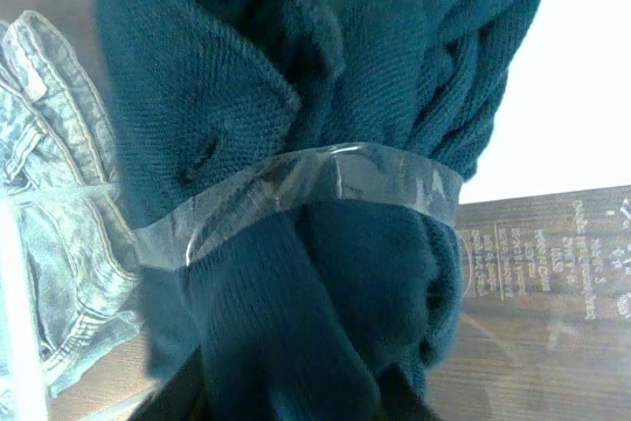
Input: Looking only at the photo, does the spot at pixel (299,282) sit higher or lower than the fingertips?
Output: In the photo, the spot at pixel (299,282) appears higher than the fingertips.
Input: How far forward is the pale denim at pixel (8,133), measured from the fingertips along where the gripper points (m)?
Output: Approximately 0.17m.
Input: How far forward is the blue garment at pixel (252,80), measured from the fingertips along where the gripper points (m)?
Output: Approximately 0.04m.
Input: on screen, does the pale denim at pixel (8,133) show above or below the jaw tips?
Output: In the image, the pale denim at pixel (8,133) is above the jaw tips.
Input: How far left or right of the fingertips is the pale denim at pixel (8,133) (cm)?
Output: 17cm to the left to line up with the pale denim at pixel (8,133).
